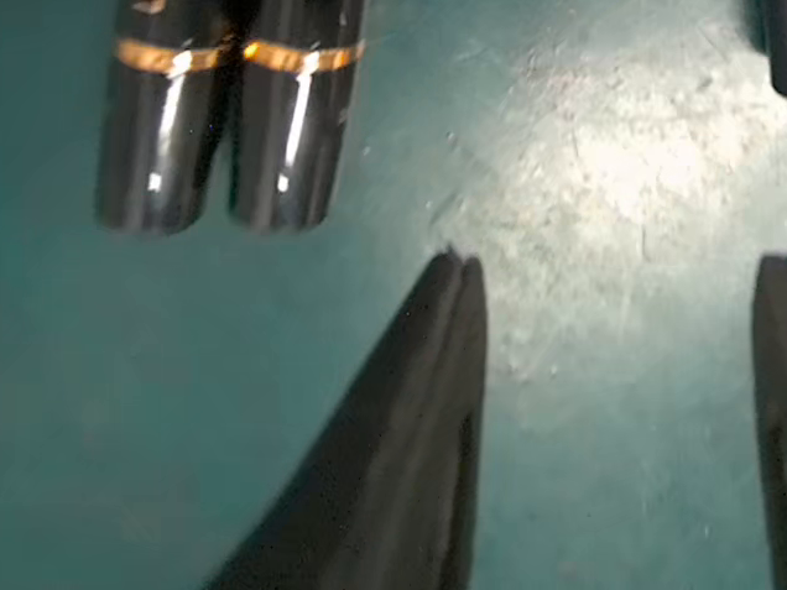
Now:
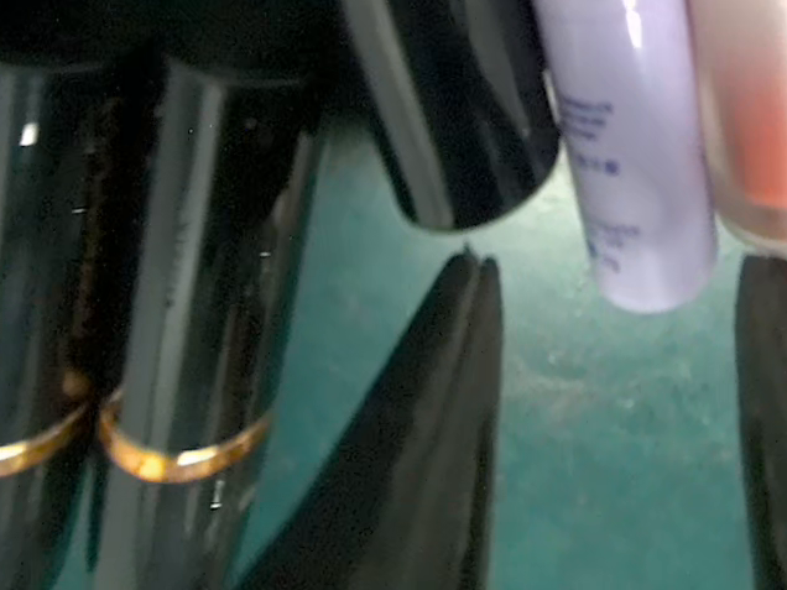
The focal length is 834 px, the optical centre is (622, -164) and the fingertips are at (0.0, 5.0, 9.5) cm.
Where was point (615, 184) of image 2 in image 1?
out of view
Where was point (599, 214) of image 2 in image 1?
out of view
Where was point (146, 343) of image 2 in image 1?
out of view
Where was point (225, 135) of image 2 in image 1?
out of view
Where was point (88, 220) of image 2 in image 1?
out of view
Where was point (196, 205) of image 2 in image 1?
out of view
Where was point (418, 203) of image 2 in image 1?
out of view
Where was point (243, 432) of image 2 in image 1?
[344, 48]
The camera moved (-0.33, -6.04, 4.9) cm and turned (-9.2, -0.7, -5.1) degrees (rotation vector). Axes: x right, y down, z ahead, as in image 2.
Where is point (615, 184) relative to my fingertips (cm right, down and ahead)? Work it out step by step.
Match in image 1: out of view, so can't triangulate
Estimated depth ≈ 9.5 cm
Right of the camera ≈ -0.1 cm
Down from the camera ≈ 3.7 cm
Offset = (right, down, depth) - fingertips = (-0.1, 3.7, 9.5) - (0.0, 5.0, 9.5) = (-0.1, -1.3, 0.0) cm
Would closing now pinch that exact spot? maybe
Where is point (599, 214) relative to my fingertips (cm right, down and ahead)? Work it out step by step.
Match in image 1: out of view, so can't triangulate
Estimated depth ≈ 9.8 cm
Right of the camera ≈ -0.3 cm
Down from the camera ≈ 4.2 cm
Offset = (right, down, depth) - fingertips = (-0.3, 4.2, 9.8) - (0.0, 5.0, 9.5) = (-0.3, -0.8, 0.3) cm
Would closing now pinch that exact spot? maybe
